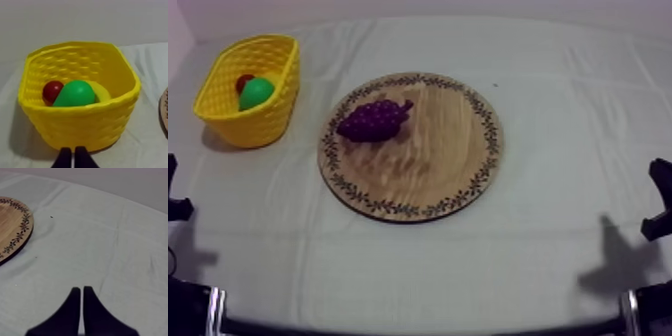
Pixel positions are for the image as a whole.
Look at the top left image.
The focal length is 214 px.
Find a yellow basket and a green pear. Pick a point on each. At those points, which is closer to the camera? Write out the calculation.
Yellow basket: pixel (47, 124), depth ~ 30.5 cm
Green pear: pixel (75, 93), depth ~ 36.6 cm
Comparison: 30.5 < 36.6
Closer: yellow basket
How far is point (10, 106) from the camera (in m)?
0.495
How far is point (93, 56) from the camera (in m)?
0.464
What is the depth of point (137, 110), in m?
0.406
